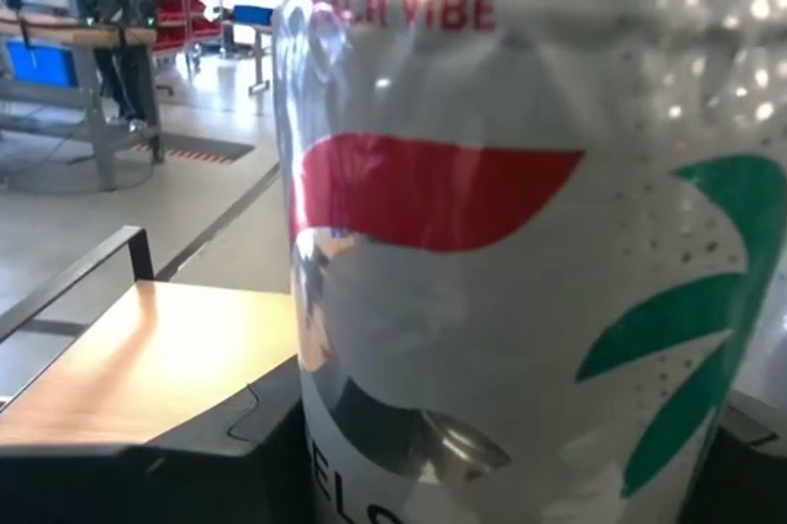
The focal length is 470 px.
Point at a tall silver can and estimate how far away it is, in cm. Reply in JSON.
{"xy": [541, 262], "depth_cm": 4.7}
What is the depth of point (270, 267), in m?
2.15
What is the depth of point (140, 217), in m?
2.39
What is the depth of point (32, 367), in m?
1.44
